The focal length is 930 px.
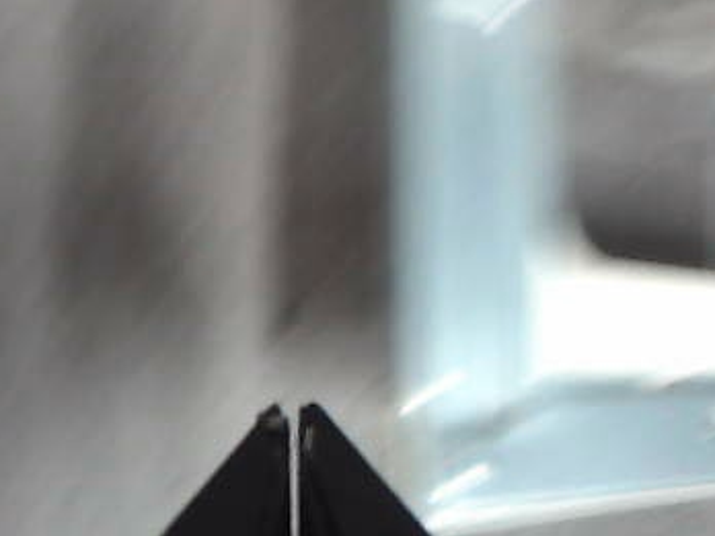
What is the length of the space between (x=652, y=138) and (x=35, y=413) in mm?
179

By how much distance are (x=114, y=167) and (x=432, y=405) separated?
0.214ft

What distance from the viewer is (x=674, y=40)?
0.265 meters

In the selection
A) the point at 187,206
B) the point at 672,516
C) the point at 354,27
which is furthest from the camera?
the point at 672,516

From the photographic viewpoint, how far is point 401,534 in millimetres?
89

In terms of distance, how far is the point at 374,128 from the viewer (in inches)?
7.55

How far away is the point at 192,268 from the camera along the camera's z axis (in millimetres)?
163

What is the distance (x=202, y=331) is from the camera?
0.165 meters

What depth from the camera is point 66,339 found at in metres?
0.148

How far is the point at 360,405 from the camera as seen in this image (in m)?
0.189

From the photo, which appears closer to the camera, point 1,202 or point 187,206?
point 1,202

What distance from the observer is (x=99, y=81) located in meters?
0.153

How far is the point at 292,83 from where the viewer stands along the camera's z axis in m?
0.179

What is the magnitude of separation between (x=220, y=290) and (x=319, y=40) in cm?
5.5

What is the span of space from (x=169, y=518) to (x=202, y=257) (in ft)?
0.149

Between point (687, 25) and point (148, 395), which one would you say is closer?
point (148, 395)

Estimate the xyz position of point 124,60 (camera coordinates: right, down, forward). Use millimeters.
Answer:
(-40, -36, 156)

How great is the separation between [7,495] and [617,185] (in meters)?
0.167

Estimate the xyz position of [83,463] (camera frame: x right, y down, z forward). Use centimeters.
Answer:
(-4.4, 3.2, 15.1)

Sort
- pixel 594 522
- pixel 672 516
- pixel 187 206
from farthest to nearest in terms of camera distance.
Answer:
pixel 672 516 > pixel 594 522 > pixel 187 206

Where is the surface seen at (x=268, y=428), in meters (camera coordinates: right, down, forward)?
(-0.011, 0.019, 0.113)
